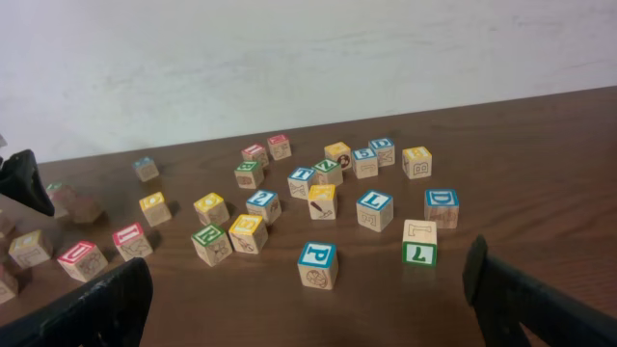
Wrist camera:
Is the yellow-topped cube @ (416,155)'s width under 2 cm? (Y/N) -> N.
Which has the larger depth value, the yellow-topped cube @ (416,155) or the green block @ (418,252)? Answer in a sentence. -> The farther one is the yellow-topped cube.
Give me the width of the green-faced cube @ (210,240), please. Answer in a sentence. -> I'd estimate 3.8 cm.
